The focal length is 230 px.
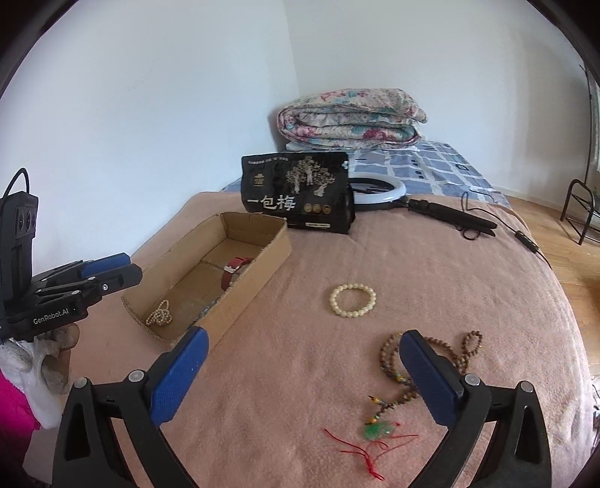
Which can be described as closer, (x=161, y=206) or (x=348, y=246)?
(x=348, y=246)

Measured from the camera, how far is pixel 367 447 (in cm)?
15.4

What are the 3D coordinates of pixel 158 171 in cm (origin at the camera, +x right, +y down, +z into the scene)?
(-41.4, -25.8, 53.8)

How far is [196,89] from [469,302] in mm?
930

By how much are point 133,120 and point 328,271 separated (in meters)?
0.627

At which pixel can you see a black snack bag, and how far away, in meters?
(300, 195), 0.432 meters

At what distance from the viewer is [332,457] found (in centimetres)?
15.2

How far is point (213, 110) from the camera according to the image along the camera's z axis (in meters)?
0.679

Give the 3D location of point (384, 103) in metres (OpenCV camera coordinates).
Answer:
(0.375, -0.716, 0.823)

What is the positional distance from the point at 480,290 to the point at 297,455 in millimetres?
322

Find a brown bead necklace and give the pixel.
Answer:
(390, 360)

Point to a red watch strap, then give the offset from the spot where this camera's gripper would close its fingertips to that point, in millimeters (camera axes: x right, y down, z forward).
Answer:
[233, 271], offset (-89, -22, 163)

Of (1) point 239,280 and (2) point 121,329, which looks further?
(2) point 121,329

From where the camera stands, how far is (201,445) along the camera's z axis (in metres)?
0.166

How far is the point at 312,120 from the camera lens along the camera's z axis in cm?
99.7

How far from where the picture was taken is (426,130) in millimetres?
1196

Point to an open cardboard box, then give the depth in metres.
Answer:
(263, 262), 0.315 metres

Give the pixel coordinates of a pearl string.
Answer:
[159, 314]

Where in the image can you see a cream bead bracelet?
(353, 300)

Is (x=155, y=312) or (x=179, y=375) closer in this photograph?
(x=179, y=375)

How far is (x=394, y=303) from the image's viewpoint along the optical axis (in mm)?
284

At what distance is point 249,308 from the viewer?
313mm

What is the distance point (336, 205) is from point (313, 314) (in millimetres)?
205
